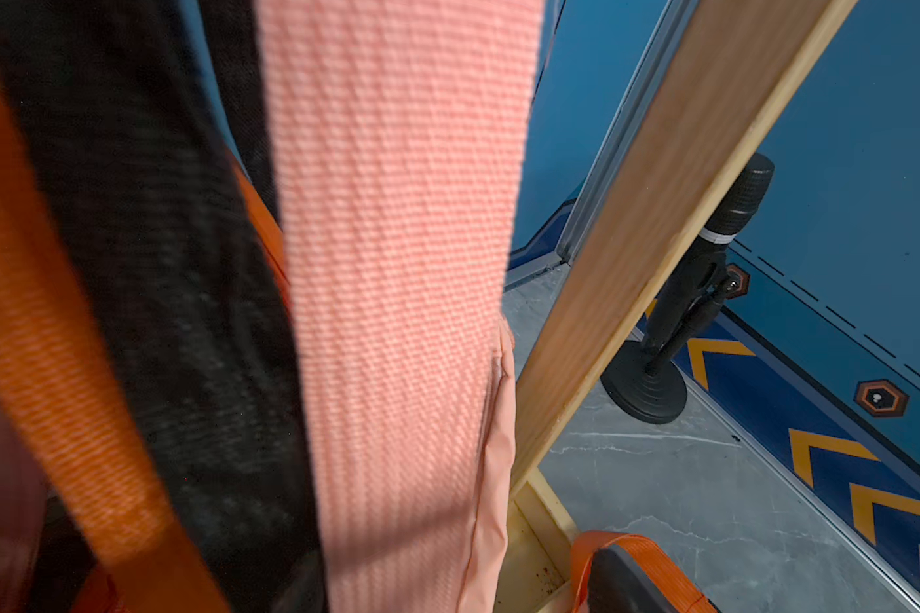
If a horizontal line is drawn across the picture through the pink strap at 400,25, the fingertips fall below it.
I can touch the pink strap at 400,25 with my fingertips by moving 0.7 centimetres to the left, 9.4 centimetres up and 0.5 centimetres back.
